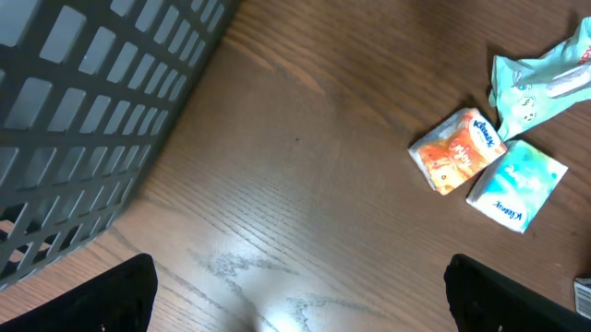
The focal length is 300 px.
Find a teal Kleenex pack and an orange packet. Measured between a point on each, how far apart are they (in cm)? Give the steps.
Teal Kleenex pack: at (518, 181), depth ≈ 27.2 cm
Orange packet: at (460, 147), depth ≈ 27.2 cm
Gap in the image plane ≈ 6.3 cm
Depth gap = 27.2 − 27.2 = 0.0 cm
Straight-line distance = √(gap in the image plane² + depth gap²) = √(6.3² + 0.0²) = 6.3 cm
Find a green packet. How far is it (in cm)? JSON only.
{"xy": [540, 84], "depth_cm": 26.2}
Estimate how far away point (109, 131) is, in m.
0.21
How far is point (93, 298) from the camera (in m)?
0.07
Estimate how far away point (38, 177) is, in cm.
16.4
